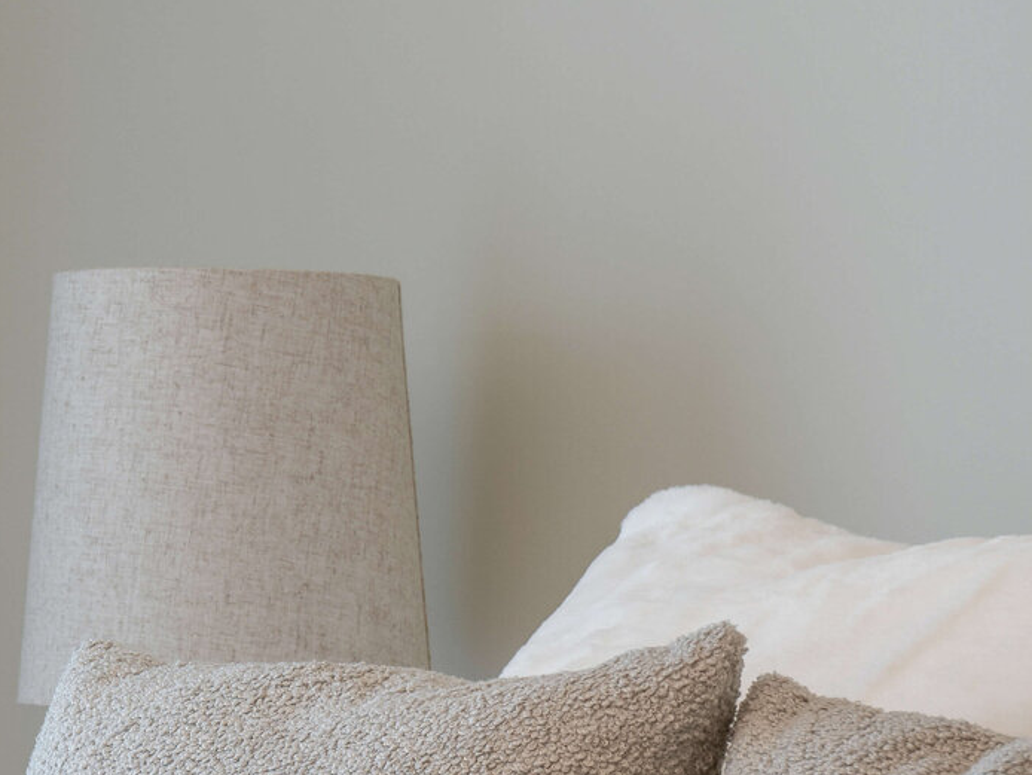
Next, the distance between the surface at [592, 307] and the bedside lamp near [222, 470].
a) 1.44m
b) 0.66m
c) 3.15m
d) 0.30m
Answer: d
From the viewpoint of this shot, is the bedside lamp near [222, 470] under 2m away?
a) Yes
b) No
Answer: b
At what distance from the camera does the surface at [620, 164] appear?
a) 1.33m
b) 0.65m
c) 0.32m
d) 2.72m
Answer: d
